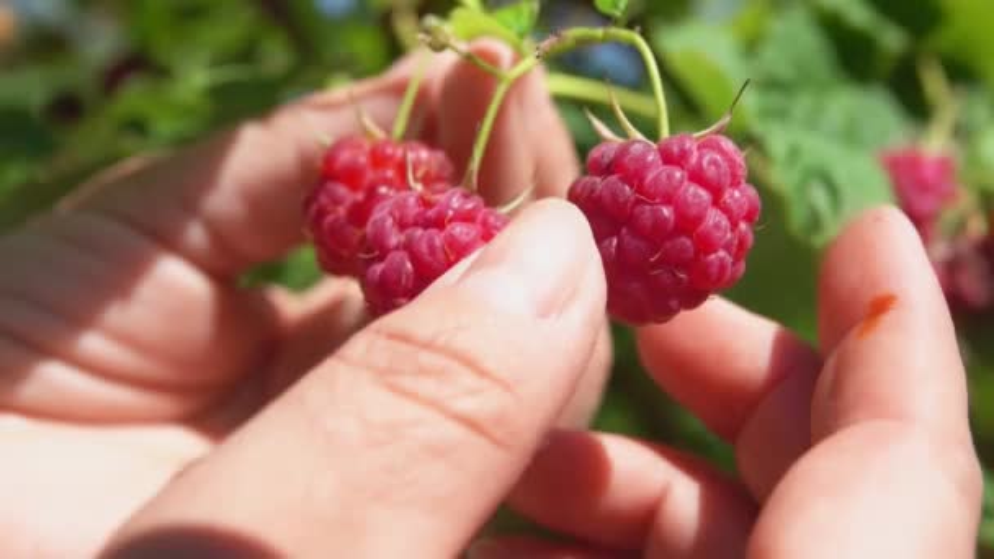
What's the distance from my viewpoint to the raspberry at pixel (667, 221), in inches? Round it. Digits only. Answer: 7
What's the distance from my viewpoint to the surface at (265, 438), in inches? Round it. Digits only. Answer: 6
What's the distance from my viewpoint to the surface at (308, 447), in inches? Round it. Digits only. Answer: 6
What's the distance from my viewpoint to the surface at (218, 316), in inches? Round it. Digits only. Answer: 10
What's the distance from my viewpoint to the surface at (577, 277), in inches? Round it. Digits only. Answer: 6
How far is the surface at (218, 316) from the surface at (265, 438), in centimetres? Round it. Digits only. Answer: 9
